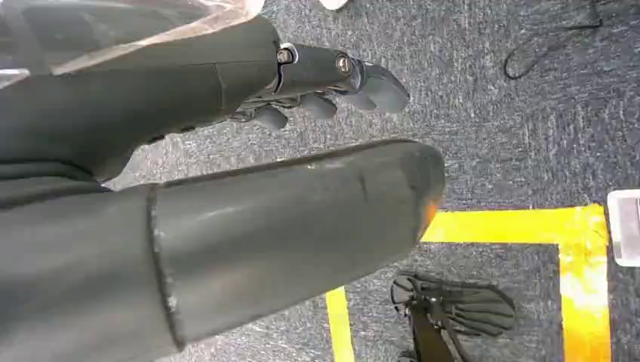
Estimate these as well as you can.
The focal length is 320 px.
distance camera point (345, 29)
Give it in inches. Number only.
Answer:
25.5
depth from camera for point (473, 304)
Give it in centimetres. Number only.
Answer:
57.9
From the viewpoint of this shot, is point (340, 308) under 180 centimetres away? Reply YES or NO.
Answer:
YES
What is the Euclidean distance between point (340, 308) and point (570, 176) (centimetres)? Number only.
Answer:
53.5
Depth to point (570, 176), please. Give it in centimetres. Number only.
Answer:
48.7
